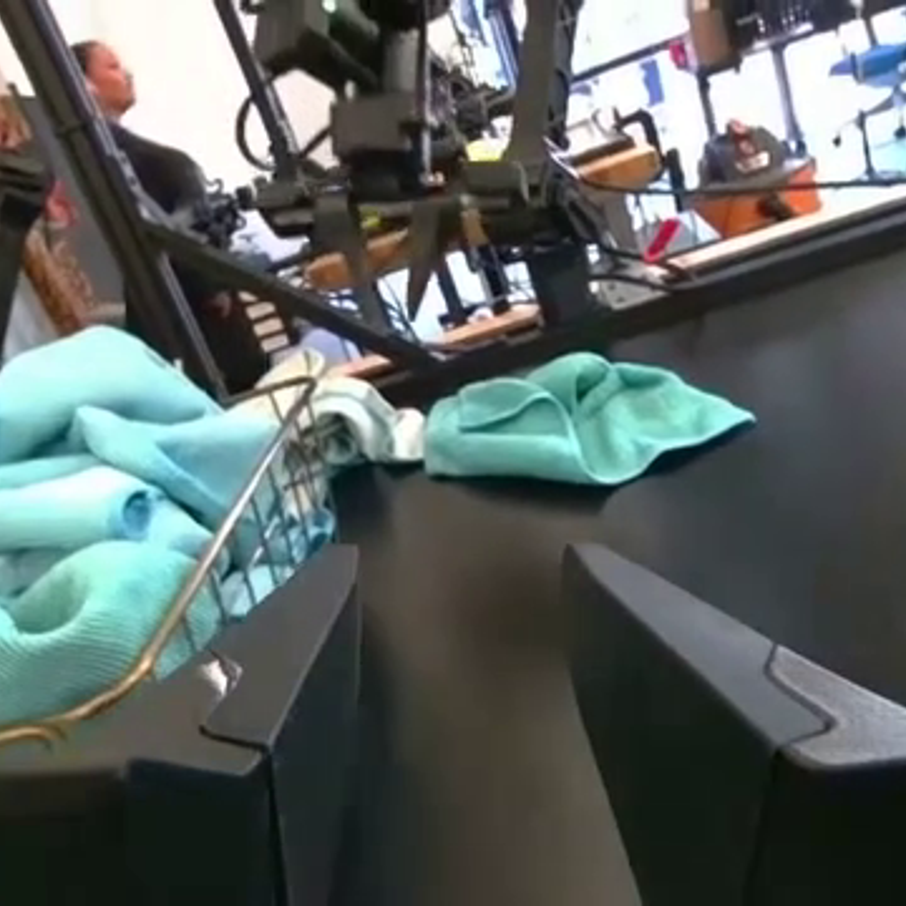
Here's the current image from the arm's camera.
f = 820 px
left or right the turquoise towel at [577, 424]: right
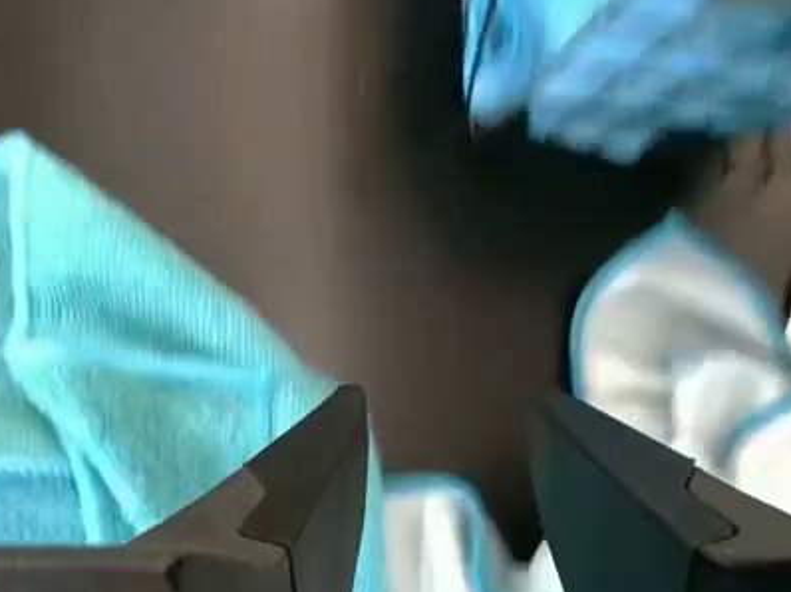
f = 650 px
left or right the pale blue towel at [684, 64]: right
